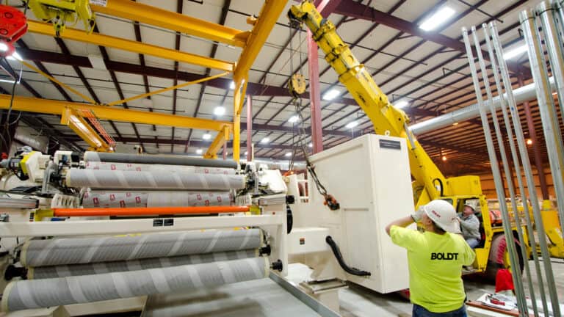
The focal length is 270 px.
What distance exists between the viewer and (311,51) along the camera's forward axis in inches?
213

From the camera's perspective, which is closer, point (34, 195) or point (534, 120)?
point (34, 195)

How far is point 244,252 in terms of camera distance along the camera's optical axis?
2.05 m

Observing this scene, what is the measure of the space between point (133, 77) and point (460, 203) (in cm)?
943

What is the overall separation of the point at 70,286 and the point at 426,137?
1732cm

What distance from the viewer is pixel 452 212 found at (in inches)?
82.4

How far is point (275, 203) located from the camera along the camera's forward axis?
231cm

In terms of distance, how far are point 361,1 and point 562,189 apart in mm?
5617

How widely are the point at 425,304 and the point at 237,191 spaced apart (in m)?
1.97

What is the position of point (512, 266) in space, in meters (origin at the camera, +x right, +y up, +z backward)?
(1.83, -0.86, -2.13)

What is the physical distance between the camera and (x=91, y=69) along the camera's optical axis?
794cm

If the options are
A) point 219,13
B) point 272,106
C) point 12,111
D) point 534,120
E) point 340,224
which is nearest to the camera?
point 340,224

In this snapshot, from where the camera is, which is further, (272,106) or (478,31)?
(272,106)

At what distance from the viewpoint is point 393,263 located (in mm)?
2568

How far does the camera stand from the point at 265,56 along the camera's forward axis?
25.3 ft

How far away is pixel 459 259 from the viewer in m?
2.09

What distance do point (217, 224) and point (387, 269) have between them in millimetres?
1722

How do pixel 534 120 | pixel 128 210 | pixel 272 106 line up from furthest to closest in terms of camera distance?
pixel 534 120
pixel 272 106
pixel 128 210

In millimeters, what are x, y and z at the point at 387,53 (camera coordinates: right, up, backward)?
(3028, 3028, -7703)

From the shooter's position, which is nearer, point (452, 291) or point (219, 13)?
point (452, 291)

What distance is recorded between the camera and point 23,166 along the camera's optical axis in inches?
78.3

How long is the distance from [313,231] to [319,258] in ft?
1.49

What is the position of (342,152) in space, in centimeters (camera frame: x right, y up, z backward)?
(67, 6, -298)
